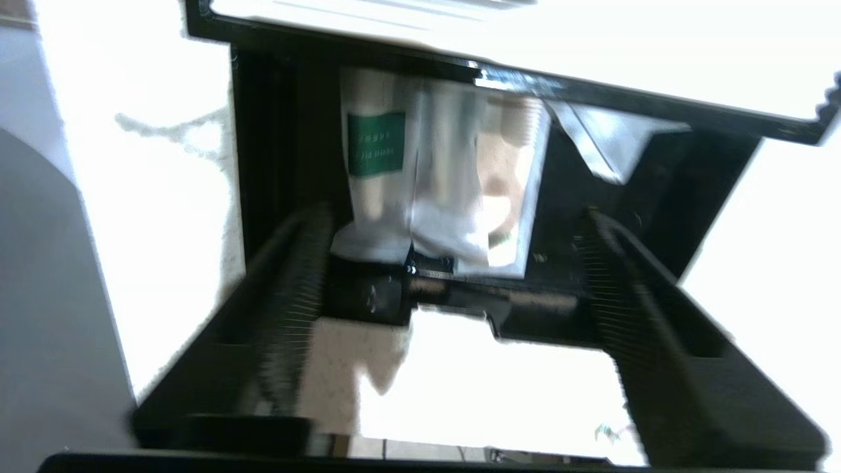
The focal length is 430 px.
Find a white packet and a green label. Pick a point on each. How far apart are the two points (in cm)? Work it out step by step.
White packet: pixel (381, 94), depth ≈ 17.9 cm
Green label: pixel (375, 132), depth ≈ 18.6 cm
Difference in the image plane ≈ 1.4 cm
Depth difference = 18.6 - 17.9 = 0.7 cm
Straight-line distance = √(difference in the image plane² + depth difference²) = √(1.4² + 0.7²) = 1.6 cm
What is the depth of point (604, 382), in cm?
32.2
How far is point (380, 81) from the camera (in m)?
0.175
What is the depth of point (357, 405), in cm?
31.7
